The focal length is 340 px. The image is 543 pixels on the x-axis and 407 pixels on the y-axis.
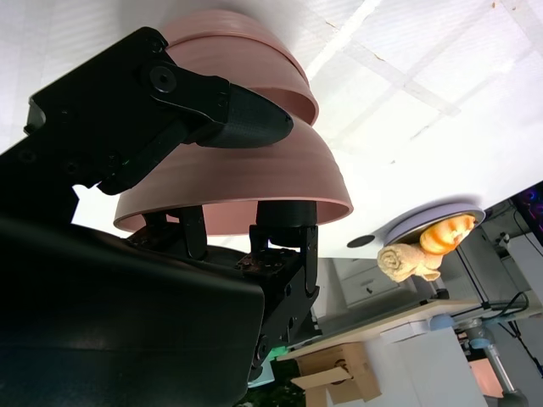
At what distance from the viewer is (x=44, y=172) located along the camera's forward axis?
0.067 m

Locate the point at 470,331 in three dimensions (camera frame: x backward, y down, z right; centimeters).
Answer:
(-204.0, 78.0, 121.2)

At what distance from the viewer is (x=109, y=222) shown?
427 mm

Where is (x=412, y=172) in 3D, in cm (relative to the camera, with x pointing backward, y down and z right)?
(-48.7, -4.8, 20.3)

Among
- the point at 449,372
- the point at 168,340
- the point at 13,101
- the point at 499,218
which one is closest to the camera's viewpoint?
the point at 168,340

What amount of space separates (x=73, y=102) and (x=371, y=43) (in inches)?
10.19

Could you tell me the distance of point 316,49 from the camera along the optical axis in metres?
0.266

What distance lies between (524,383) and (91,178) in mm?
4501

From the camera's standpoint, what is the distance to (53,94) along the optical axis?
7.0 centimetres

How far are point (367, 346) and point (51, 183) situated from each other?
238.9 centimetres

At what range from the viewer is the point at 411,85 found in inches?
12.81

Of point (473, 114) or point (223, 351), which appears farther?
point (473, 114)

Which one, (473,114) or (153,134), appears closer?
(153,134)

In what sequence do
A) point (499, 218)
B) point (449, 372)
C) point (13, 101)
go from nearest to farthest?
point (13, 101)
point (449, 372)
point (499, 218)

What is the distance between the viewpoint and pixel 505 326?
11.198 feet

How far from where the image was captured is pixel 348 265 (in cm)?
199.0

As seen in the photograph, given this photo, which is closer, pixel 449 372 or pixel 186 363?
pixel 186 363

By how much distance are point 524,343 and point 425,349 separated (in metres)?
2.204

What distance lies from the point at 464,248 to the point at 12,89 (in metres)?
2.190

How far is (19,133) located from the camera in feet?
0.898

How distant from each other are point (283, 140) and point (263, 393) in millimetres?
4081

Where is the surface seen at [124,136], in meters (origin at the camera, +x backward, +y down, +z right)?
(-0.075, -0.016, -0.034)

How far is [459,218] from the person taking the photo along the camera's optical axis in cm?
59.4
